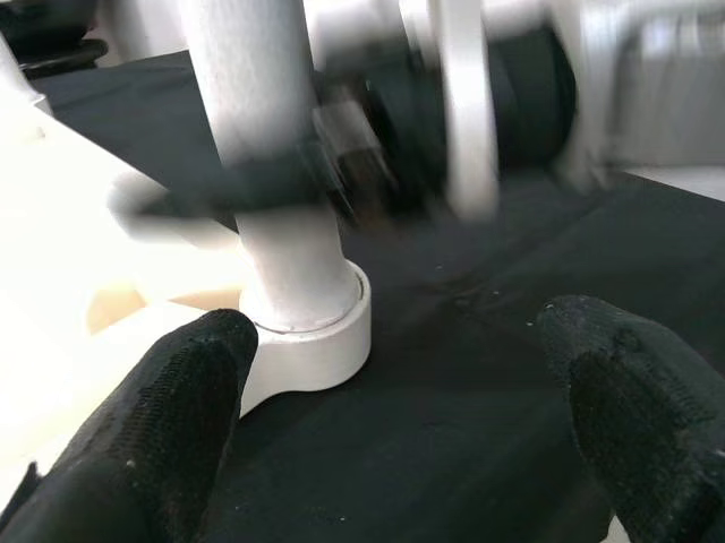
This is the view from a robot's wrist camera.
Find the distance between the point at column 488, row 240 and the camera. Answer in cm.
Relative to the camera, the point at column 488, row 240 sits at a depth of 33.4 cm.
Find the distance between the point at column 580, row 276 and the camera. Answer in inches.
From the viewpoint of this photo, the point at column 580, row 276 is 11.7 in away.
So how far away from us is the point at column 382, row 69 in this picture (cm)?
The range from the camera to the point at column 382, row 69 is 13.5 cm.
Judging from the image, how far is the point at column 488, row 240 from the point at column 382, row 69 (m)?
Between the point at column 488, row 240 and the point at column 382, row 69, the distance is 0.219 m.
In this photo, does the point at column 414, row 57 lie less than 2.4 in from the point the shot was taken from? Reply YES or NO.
NO
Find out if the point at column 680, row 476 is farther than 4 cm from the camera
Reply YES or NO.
YES
